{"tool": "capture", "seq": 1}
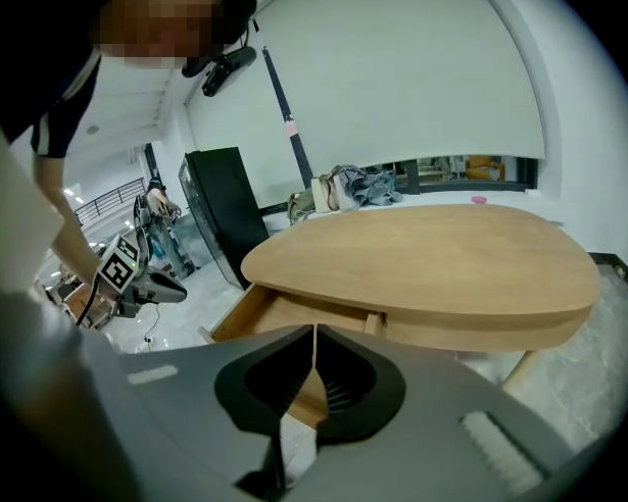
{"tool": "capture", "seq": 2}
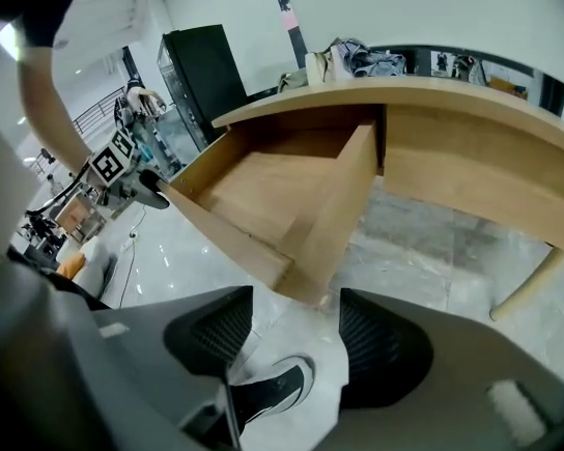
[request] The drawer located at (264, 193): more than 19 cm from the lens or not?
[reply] Yes.
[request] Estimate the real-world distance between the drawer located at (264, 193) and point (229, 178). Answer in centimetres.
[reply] 12.4 cm.
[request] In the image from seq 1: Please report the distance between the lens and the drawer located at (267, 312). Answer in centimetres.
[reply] 39.5 cm.
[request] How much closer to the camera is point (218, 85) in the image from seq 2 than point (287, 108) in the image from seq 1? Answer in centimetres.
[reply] 26.0 cm.
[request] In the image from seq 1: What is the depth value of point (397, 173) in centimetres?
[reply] 94.7 cm.
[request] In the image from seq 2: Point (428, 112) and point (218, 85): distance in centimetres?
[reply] 112.4 cm.
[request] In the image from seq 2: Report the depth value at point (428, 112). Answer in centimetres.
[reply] 8.0 cm.
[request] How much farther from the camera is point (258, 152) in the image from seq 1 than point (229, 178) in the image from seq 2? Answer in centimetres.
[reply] 96.7 cm.
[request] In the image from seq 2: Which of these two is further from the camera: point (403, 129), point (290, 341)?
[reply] Point (290, 341).
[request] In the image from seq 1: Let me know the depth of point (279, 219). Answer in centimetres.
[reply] 140.4 cm.
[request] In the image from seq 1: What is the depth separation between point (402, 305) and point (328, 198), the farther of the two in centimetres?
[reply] 81.0 cm.
